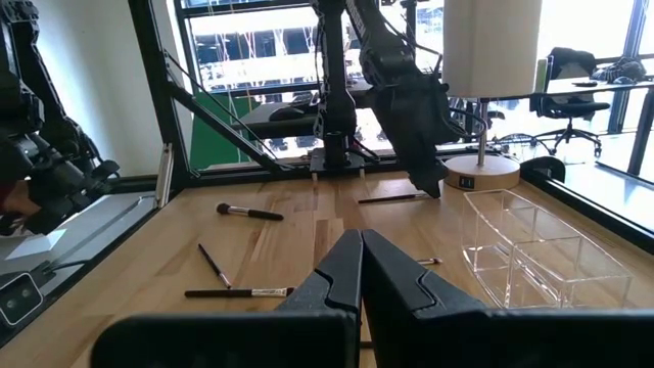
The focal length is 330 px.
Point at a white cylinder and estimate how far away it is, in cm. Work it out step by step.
Position in the image: (491, 46)
Edge pixels: (444, 49), (536, 49)
Size in the image = 536 - 444 = 92 px
Physical size ~ 14.2 cm
Distance = focal length * physical size / size in the image = 330 * 14.2 / 92 = 50.9 cm
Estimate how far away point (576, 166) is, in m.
3.150
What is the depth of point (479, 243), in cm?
44.7
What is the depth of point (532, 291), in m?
0.351
